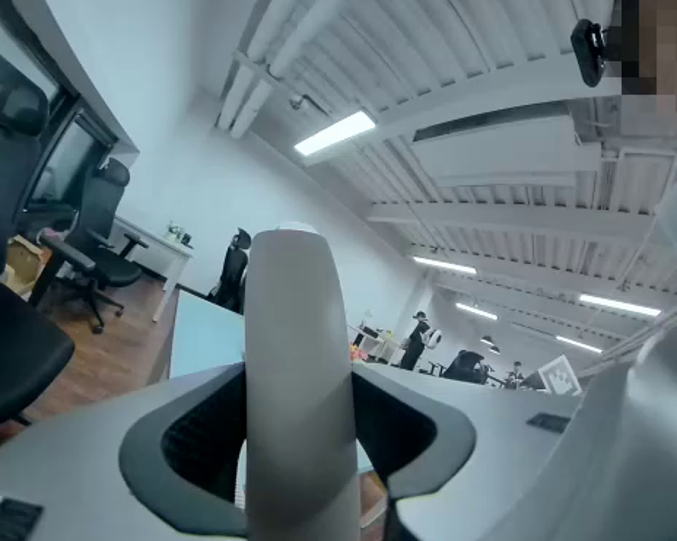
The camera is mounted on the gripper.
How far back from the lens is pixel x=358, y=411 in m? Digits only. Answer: 0.10
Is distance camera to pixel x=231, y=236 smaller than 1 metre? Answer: No
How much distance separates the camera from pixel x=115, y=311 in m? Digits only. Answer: 1.27
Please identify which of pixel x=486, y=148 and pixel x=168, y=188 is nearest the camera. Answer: pixel x=486, y=148
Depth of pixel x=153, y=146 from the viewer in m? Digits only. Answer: 1.65
